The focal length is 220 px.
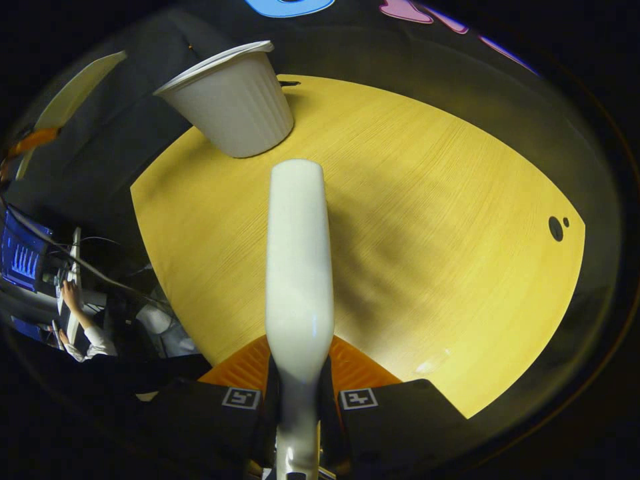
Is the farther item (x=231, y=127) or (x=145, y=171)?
(x=145, y=171)

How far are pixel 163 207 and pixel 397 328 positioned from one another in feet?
1.716

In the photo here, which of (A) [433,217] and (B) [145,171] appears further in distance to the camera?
(B) [145,171]

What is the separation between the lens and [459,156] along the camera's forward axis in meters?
0.306

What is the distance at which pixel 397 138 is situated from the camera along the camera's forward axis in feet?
1.110

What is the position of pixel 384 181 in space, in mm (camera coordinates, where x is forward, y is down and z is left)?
(312, -104, -102)

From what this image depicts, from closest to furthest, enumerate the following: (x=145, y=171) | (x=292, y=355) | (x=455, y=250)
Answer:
(x=292, y=355)
(x=455, y=250)
(x=145, y=171)

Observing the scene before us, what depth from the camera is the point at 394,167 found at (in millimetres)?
317

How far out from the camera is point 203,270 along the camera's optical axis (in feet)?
1.016

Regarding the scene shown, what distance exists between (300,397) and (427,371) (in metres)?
0.224

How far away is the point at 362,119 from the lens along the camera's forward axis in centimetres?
36.9

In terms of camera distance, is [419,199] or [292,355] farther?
[419,199]

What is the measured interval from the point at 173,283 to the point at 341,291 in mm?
297

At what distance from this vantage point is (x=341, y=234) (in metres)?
0.290

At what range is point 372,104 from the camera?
1.268 ft

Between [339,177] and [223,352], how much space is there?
360 mm

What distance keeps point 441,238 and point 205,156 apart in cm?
51.3

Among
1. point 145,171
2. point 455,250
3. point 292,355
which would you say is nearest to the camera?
point 292,355

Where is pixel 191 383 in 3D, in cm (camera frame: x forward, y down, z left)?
(5.6, 6.8, 5.1)

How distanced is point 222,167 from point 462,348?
1.821 feet

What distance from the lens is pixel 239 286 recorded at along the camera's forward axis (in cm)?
29.1

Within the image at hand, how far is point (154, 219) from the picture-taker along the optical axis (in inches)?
14.83

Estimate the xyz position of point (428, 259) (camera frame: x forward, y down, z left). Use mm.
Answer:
(261, 29, -148)
